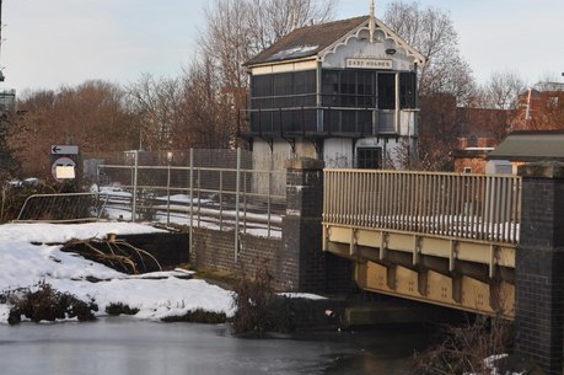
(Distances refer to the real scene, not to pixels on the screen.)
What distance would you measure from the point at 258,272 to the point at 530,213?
776cm

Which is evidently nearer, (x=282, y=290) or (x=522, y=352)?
(x=522, y=352)

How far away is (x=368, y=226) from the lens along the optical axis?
20175 millimetres

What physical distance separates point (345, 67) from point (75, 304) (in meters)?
23.1

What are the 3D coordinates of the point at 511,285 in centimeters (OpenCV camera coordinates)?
(387, 166, 1707)

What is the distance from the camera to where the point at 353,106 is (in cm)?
4306

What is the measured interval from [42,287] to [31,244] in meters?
3.60

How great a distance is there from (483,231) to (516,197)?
1116mm

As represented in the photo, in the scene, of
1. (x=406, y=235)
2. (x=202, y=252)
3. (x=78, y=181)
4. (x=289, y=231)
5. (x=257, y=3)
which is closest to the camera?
(x=406, y=235)

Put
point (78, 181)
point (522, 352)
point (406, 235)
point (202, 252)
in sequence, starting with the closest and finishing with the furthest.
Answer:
point (522, 352), point (406, 235), point (202, 252), point (78, 181)

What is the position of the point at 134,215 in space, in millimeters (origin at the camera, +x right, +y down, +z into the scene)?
(-4403, 840, 30918)

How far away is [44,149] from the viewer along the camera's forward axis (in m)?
58.8

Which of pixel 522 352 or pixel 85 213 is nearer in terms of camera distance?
pixel 522 352

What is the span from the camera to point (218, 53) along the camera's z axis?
2437 inches

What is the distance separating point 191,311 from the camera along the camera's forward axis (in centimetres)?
2226

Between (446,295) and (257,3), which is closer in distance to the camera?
(446,295)

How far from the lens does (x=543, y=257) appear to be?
14.4 metres

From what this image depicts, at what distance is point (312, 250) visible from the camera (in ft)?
71.6

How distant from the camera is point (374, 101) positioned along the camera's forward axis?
43.4 meters

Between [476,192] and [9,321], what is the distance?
10313 millimetres

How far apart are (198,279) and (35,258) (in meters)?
3.89

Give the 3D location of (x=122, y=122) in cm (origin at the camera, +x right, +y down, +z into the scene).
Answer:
(-1177, -482, 7605)

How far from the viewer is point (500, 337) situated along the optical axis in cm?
1544
